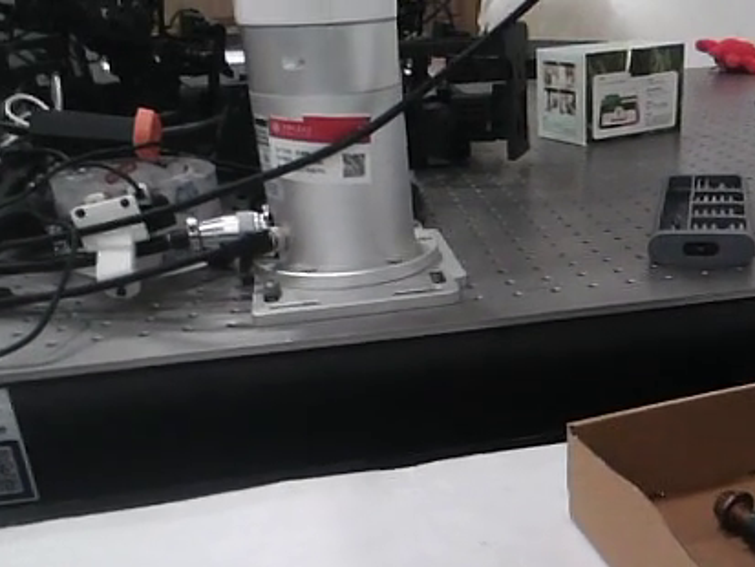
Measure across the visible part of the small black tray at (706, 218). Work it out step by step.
Real size ≈ 5.9 cm
Opposite edges: (659, 223), (748, 223)
Size in pixels = 748 - 659 = 89 px
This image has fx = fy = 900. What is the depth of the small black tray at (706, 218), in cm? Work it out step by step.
Distance from the camera = focal length · real size / size in pixels = 900 · 5.9 / 89 = 59.7 cm
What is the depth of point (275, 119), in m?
0.530
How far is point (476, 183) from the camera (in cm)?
83.5
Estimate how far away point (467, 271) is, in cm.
60.1
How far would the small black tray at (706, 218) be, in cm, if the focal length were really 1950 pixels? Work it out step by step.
Distance from the camera = focal length · real size / size in pixels = 1950 · 5.9 / 89 = 129.3 cm
